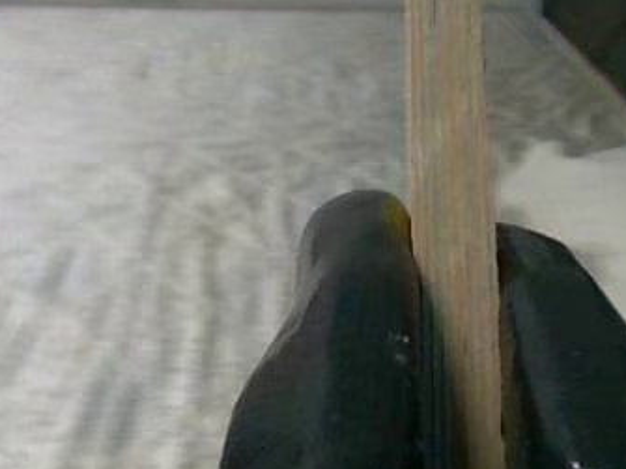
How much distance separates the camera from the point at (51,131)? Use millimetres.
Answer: Approximately 967 millimetres.
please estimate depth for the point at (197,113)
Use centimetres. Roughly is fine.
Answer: That's 101 centimetres.
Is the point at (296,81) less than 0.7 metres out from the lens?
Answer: No.
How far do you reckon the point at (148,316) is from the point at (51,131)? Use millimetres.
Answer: Approximately 392 millimetres.
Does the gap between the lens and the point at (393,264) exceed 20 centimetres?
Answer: No.
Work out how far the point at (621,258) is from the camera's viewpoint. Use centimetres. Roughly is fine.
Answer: The camera is 53 centimetres from the point at (621,258).
